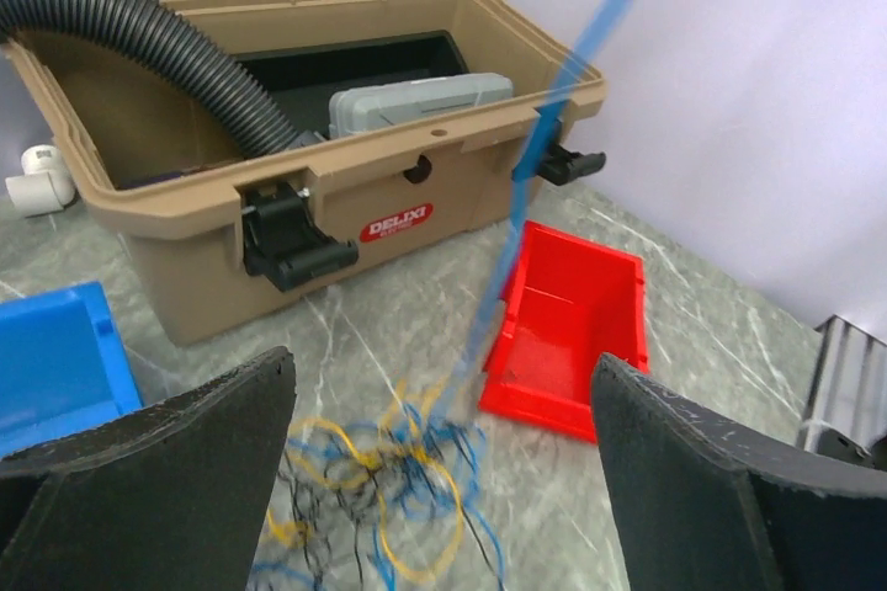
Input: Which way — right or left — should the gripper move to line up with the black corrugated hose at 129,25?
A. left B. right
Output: A.
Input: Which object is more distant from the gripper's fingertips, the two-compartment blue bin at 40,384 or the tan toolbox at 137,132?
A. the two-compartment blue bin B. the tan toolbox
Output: B.
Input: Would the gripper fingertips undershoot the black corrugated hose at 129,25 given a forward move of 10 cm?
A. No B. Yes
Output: B.
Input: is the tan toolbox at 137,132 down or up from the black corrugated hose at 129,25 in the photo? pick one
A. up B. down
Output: B.
